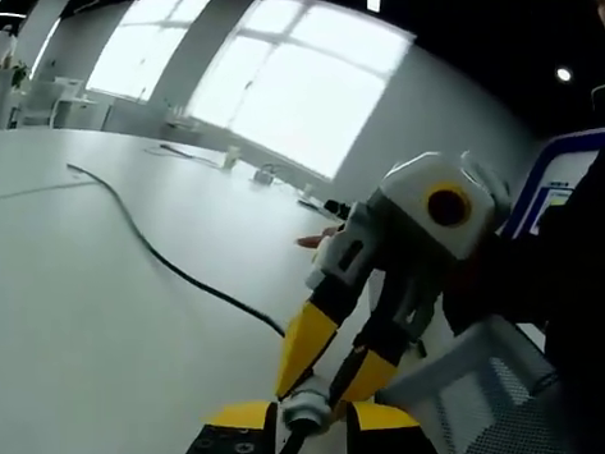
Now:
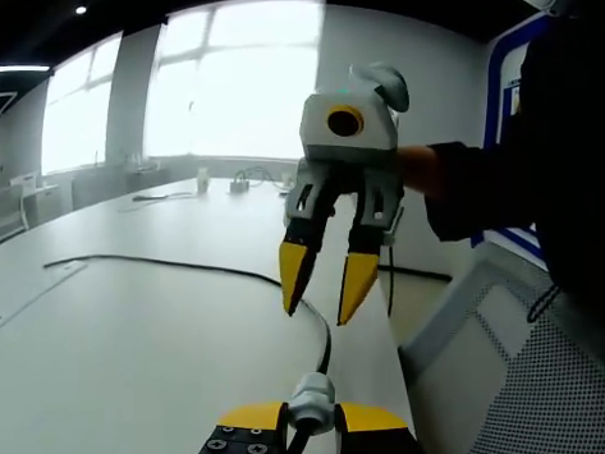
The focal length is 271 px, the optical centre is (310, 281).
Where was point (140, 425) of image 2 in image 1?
[84, 366]
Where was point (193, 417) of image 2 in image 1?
[146, 381]
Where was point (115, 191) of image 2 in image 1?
[146, 131]
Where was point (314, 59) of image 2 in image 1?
[378, 90]
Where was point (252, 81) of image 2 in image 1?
[314, 87]
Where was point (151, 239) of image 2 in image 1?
[162, 190]
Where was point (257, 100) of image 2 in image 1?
[311, 106]
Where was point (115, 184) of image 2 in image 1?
[148, 126]
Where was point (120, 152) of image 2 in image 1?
[165, 99]
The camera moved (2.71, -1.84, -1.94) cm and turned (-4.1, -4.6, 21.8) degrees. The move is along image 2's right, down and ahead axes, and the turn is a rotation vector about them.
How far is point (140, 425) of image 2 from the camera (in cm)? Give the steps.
Same point in image 1: (84, 366)
Lens distortion: too large to triangulate
Depth ≈ 17.6 cm
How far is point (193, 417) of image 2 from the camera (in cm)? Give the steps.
Same point in image 1: (146, 381)
Lens distortion: too large to triangulate
Depth ≈ 19.9 cm
